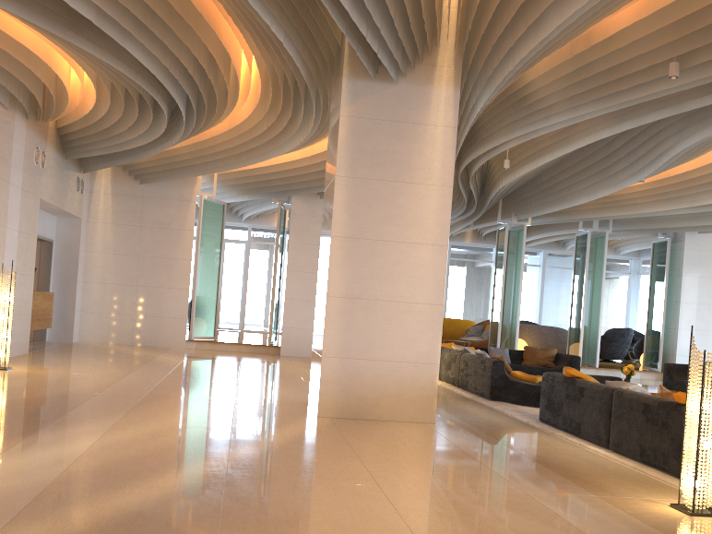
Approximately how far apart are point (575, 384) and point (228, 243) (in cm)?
1829

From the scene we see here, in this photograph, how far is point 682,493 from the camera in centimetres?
578

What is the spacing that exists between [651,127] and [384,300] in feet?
16.3

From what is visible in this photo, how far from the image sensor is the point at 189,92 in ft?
33.1

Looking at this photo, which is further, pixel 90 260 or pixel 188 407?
pixel 90 260

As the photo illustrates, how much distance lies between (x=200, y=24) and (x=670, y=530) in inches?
259

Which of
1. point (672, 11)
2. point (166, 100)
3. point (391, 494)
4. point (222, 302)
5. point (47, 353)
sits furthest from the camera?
point (222, 302)

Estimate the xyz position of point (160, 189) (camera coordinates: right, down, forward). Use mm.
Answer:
(-4290, -1688, 17965)

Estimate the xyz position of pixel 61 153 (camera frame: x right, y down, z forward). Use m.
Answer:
(-5.38, -2.06, 14.99)

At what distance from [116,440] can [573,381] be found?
4679 millimetres

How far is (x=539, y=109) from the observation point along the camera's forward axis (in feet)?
32.7

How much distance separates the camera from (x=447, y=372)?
13613mm

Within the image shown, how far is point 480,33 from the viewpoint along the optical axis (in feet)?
25.2

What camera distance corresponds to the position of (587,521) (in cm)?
473

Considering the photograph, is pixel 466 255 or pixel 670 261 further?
pixel 466 255

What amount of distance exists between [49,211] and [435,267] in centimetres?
1015

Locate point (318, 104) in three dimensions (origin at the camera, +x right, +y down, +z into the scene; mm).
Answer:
(-515, -2224, 11367)

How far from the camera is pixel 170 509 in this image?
4284 millimetres

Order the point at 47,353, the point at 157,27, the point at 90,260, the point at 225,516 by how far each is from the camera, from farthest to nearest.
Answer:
the point at 90,260 → the point at 47,353 → the point at 157,27 → the point at 225,516

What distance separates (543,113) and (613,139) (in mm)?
3203

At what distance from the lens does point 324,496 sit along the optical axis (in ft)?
15.9

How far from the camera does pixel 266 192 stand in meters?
18.3

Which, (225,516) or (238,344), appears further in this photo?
(238,344)
